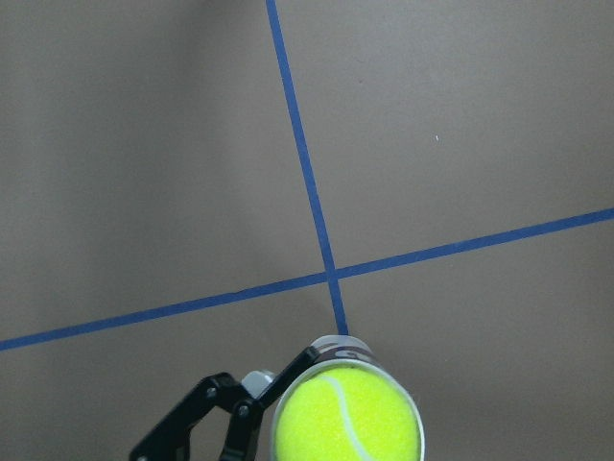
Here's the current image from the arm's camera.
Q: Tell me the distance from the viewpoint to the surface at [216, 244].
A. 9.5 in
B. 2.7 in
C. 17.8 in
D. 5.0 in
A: C
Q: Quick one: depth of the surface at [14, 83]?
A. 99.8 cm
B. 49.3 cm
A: B
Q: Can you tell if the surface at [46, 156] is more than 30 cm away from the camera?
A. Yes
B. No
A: A
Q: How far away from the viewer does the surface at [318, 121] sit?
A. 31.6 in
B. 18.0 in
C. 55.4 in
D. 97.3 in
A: B
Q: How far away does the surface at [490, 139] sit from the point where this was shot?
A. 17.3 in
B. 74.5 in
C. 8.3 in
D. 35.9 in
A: A
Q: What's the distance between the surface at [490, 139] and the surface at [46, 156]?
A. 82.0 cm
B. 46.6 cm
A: B
